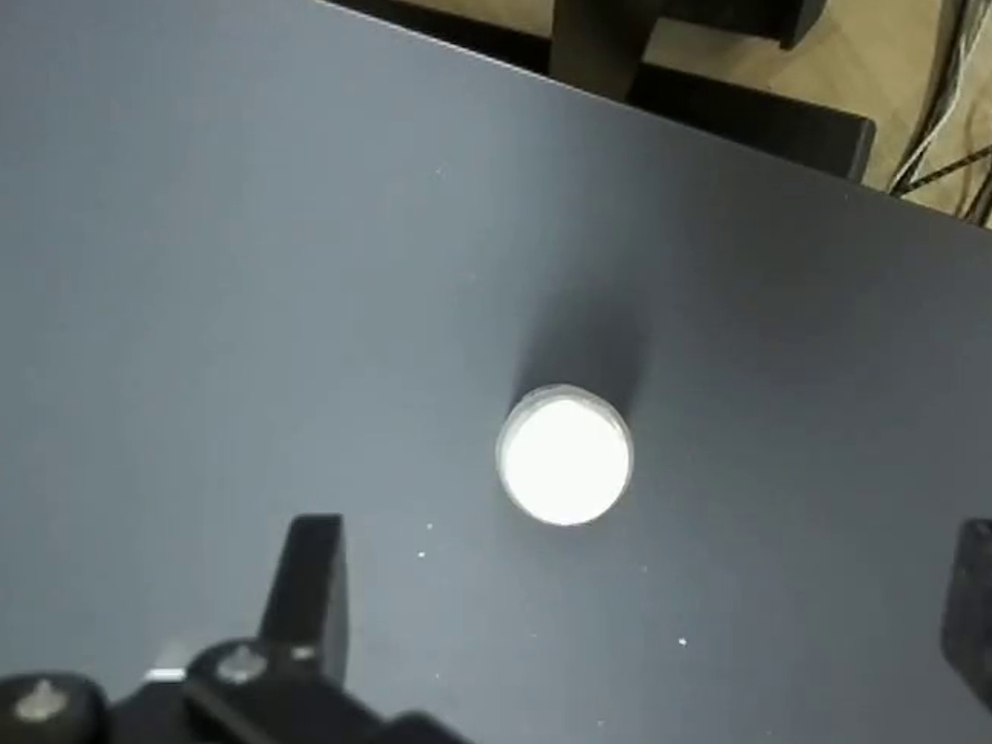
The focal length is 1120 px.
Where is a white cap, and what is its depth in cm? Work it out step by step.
Position in the image: (564, 453)
Endpoints: (507, 417), (621, 493)
Apparent size = sqrt((621 - 507)^2 + (493 - 417)^2) = 137 px
Physical size ≈ 4.7 cm
Depth = focal length * physical size / apparent size = 1120 * 4.7 / 137 = 38.4 cm
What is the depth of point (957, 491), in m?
0.485
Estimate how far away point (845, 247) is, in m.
0.479
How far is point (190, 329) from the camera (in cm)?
50.2
